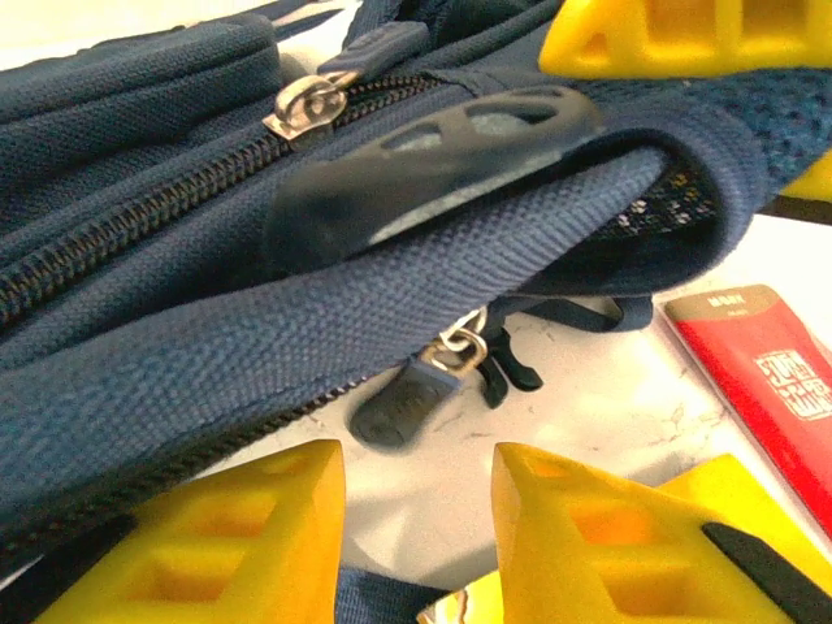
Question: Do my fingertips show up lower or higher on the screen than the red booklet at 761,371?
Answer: The fingertips are lower in the photo.

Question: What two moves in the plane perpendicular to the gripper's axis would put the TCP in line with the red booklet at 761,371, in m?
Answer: Move the gripper 0.169 m to the right and 0.077 m down.

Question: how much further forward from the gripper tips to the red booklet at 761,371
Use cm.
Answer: Around 13.8 cm forward.

